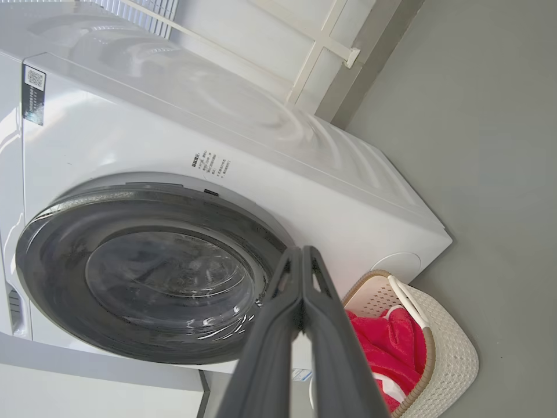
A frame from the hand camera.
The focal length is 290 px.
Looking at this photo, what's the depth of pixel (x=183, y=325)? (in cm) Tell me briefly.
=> The depth of pixel (x=183, y=325) is 62.9 centimetres.
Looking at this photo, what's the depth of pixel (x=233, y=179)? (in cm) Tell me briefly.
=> The depth of pixel (x=233, y=179) is 42.4 centimetres.
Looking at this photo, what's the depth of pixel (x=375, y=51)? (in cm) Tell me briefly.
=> The depth of pixel (x=375, y=51) is 111.3 centimetres.
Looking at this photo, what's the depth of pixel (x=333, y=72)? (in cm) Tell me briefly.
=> The depth of pixel (x=333, y=72) is 131.3 centimetres.
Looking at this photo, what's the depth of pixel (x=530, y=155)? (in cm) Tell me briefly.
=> The depth of pixel (x=530, y=155) is 48.9 centimetres.
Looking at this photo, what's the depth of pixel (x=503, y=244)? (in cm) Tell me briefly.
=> The depth of pixel (x=503, y=244) is 47.7 centimetres.
